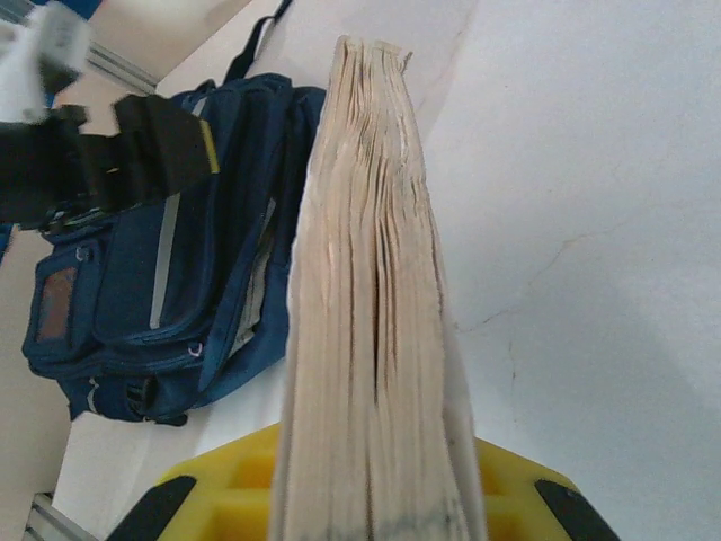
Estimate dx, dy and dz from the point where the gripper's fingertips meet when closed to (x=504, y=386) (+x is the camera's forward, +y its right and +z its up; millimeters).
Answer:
(145, 78, -29)

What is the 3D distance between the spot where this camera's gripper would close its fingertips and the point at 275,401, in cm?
28.0

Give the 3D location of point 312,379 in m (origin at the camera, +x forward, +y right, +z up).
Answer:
(0.059, -0.006, -0.015)

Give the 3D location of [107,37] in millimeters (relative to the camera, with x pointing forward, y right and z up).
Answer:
(758, -434, 403)

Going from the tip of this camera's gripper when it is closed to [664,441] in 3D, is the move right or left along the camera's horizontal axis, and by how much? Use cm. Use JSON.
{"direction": "right", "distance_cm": 13.0}

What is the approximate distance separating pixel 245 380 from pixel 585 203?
0.267m

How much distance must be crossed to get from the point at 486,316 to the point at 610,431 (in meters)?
0.084

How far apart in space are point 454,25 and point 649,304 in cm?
25.3

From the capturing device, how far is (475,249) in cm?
27.3

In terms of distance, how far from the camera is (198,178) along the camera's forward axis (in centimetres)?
26.8

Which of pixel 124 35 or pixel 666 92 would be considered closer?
pixel 666 92

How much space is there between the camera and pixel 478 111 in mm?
301

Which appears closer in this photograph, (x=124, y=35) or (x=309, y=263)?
(x=309, y=263)

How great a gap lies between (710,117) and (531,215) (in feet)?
0.301

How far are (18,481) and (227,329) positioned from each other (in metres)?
0.592

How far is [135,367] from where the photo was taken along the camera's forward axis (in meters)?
0.368

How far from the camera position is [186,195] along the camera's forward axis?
0.355 m

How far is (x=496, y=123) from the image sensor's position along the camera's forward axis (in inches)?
11.36

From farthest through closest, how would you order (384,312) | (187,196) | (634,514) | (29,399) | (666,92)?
(29,399) → (187,196) → (666,92) → (634,514) → (384,312)

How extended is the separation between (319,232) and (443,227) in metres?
0.235

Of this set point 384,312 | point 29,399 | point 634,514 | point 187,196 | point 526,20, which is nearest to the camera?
point 384,312

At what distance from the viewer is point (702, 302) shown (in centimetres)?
19.2

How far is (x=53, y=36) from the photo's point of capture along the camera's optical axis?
10.09 inches

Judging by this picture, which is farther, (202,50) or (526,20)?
(202,50)

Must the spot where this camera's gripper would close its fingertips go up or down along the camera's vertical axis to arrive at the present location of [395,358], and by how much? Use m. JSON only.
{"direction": "up", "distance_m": 0.021}

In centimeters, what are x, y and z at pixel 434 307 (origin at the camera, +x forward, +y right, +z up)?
(6.6, 1.1, -0.5)

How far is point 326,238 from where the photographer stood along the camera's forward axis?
0.069 meters
